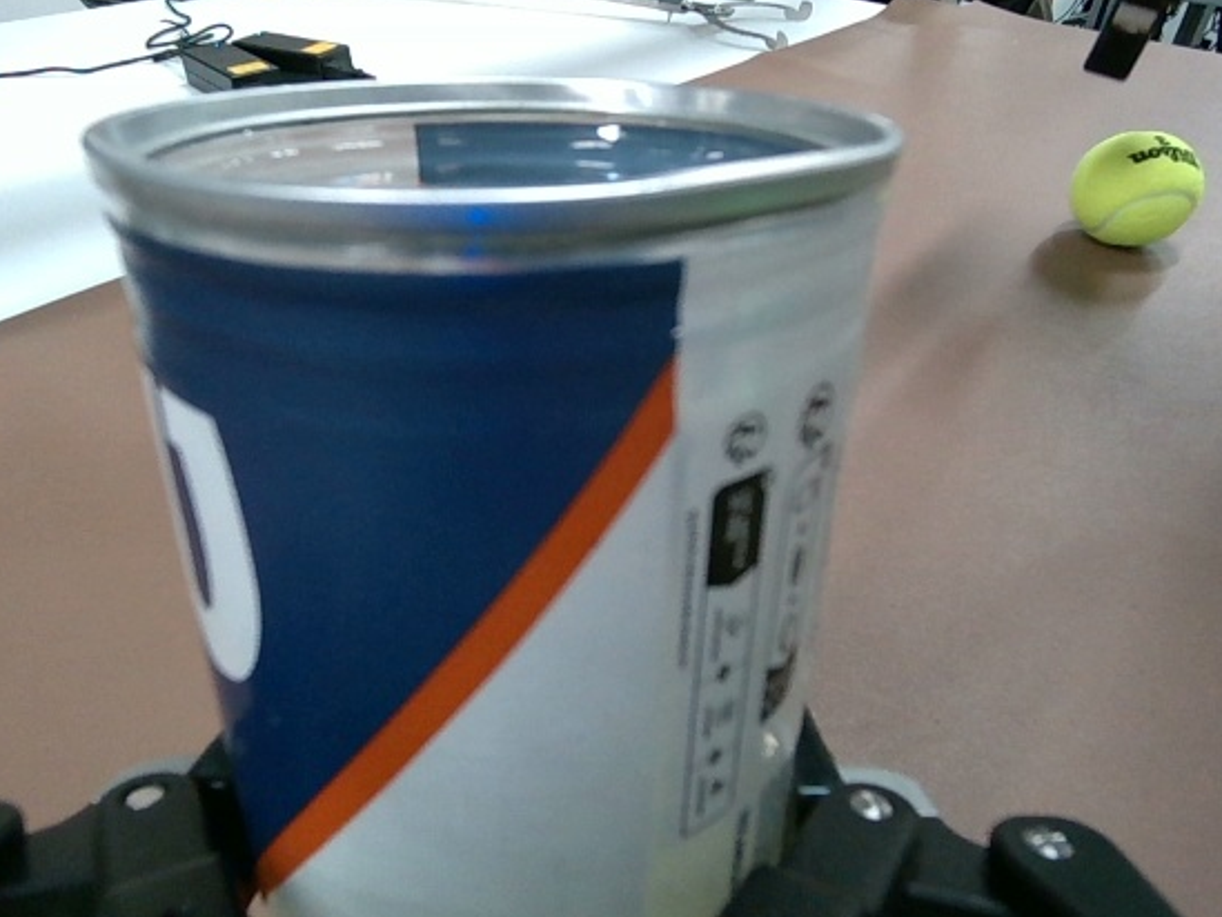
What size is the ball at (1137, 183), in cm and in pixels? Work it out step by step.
Actual size ≈ 6.6 cm
Opposite edges: (1137, 132), (1137, 245)
Apparent size = 245 − 132 = 113 px
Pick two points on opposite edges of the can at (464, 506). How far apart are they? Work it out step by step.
Actual size ≈ 6.7 cm
Opposite edges: (174, 506), (831, 506)
Apparent size = 831 − 174 = 657 px
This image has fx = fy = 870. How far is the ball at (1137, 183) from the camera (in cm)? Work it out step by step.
Distance from the camera = focal length × actual size / apparent size = 870 × 6.6 / 113 = 50.8 cm
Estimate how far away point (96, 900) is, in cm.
9.7
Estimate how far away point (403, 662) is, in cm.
7.8
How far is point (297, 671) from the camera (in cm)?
8.3
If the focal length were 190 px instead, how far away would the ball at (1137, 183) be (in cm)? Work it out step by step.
Distance from the camera = focal length × actual size / apparent size = 190 × 6.6 / 113 = 11.1 cm
